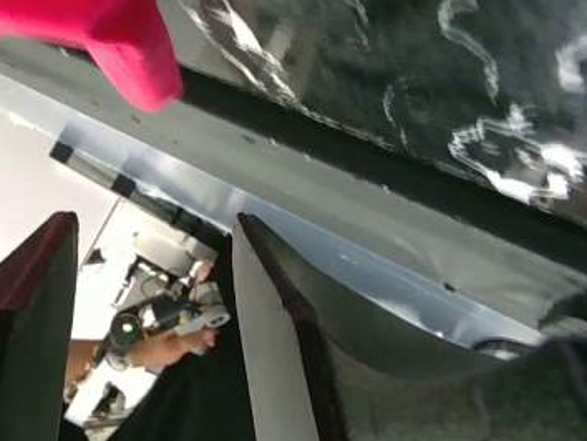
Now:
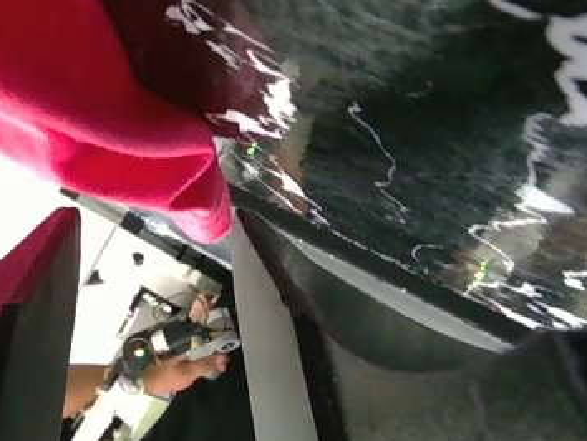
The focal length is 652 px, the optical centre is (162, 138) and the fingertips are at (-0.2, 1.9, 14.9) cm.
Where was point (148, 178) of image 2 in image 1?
out of view
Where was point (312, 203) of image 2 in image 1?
[271, 60]
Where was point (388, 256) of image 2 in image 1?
[363, 130]
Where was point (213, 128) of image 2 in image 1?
out of view
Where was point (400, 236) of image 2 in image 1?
[368, 77]
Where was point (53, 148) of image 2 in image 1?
out of view
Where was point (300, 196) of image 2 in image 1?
[257, 52]
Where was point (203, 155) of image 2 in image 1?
out of view
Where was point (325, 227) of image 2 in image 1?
[293, 106]
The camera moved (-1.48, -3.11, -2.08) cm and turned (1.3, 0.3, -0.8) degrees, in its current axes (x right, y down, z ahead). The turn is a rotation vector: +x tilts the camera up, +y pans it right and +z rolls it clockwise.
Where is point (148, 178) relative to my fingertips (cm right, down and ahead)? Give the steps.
In image 1: out of view, so can't triangulate
Estimated depth ≈ 13.9 cm
Right of the camera = (x − centre x) × depth / focal length = (148 − 162) × 13.9 / 652 = -0.3 cm
Down from the camera = (y − centre y) × depth / focal length = (178 − 138) × 13.9 / 652 = 0.9 cm
Offset = (right, down, depth) − fingertips = (-0.3, 0.9, 13.9) − (-0.2, 1.9, 14.9) = (-0.1, -1.0, -1.0) cm
If I closed now, would that point be between the fingertips? maybe
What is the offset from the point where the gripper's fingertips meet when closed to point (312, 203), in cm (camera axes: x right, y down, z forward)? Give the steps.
In image 1: (271, 60)
Lens distortion: small
Without the rotation = (271, 60) rotated by (-1.3, -0.3, 0.8) degrees = (268, 77)
Parallax in y = 77 − 203 = -126 px
Pixels from centre = 77 − 138 = -61 px
Depth = (focal length × move down − pixels from centre × move ahead) / parallax = (652 × (-3.11) − (-61) × (-2.08)) / (-126) = (-2027.72 − 126.88) / (-126) = -2154.6 / (-126) = 17.1 cm
Right of the camera = (x − centre x) × depth / focal length = (312 − 162) × 17.1 / 652 = 3.9 cm
Down from the camera = (y − centre y) × depth / focal length = (203 − 138) × 17.1 / 652 = 1.7 cm
Offset = (right, down, depth) − fingertips = (3.9, 1.7, 17.1) − (-0.2, 1.9, 14.9) = (4.1, -0.2, 2.2) cm
If I closed now, would that point be between the fingertips? no
